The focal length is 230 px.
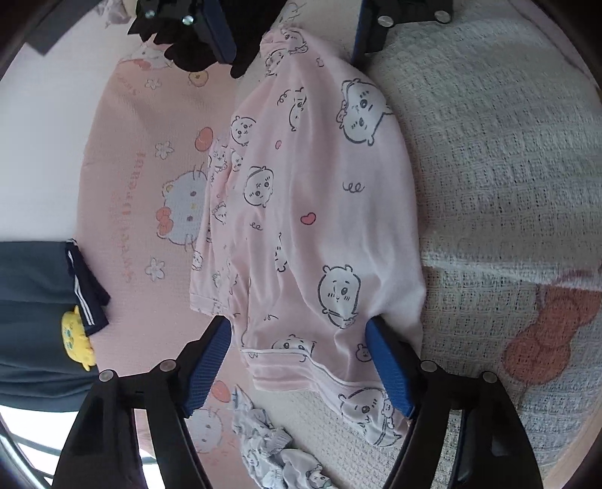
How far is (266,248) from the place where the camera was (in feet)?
0.639

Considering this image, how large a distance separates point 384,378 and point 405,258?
0.165 feet

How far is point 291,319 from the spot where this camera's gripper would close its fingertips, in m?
0.022

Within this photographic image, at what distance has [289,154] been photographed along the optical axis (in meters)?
0.155

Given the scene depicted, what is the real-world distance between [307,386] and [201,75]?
64.6 centimetres

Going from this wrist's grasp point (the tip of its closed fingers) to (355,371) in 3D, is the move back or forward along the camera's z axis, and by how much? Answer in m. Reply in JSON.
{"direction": "back", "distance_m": 0.026}

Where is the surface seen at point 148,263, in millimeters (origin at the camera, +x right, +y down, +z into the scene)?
(-329, 23, 435)

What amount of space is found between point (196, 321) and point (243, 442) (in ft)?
0.890

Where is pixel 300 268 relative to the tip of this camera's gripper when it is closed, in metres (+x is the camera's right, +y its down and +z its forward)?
(0.001, -0.026, 0.003)

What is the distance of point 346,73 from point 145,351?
616mm

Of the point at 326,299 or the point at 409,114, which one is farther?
the point at 326,299

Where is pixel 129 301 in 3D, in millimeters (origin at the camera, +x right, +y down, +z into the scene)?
(-390, 110, 424)

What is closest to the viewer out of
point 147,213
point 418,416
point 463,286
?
point 418,416

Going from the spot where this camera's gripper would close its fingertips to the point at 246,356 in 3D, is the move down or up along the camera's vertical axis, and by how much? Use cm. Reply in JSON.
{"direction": "down", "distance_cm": 4.6}

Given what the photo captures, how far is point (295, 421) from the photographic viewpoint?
198 mm

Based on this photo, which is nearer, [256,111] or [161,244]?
[256,111]

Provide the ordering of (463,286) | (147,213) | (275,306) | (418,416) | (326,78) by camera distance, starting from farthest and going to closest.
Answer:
(147,213), (275,306), (326,78), (463,286), (418,416)

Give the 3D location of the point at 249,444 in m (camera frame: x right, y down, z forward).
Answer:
(-0.069, 0.266, 0.238)

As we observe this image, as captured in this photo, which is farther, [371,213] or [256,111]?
[256,111]

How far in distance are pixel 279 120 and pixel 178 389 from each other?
19.2 cm

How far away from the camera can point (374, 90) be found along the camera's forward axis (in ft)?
0.288

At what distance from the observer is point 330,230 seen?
12.0 cm

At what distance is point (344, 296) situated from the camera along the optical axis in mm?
116

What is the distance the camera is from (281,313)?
6.17 inches

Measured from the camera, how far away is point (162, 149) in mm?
435

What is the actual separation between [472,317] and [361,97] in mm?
110

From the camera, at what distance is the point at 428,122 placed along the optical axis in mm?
76
